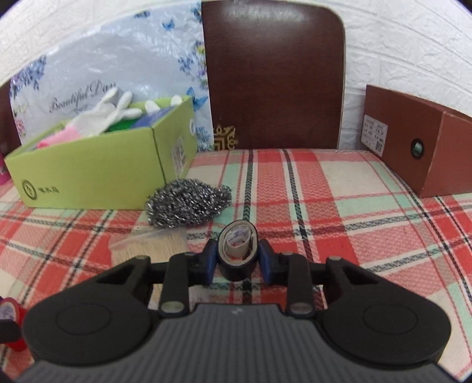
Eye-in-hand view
Operator: Wider than 4 inches? I mean the steel scourer seen at [187, 206]. Reply YES or NO.
Robot: NO.
Operator: how far away is the brown box seen at [418, 147] from the dark tape roll seen at [237, 254]
I need it in inches.
Robot: Close to 9.7 inches.
Operator: The brown box seen at [418, 147] — depth? I need it in inches.
Robot: Looks like 7.6 inches.
Operator: Tell me how long the steel scourer seen at [187, 206] is, end to end. I need it in inches.
Robot: close to 3.1 inches
Operator: How far off is the dark tape roll seen at [237, 254] from whoever took this picture? I need it in inches.
Robot: 5.0 inches from the camera.
